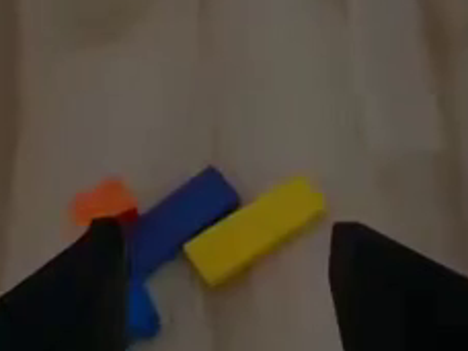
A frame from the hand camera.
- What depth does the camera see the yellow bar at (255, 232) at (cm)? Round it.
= 34
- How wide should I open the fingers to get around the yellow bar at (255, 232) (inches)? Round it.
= 1
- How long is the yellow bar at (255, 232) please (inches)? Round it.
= 3
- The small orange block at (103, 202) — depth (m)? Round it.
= 0.34
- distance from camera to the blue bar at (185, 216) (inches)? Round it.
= 14
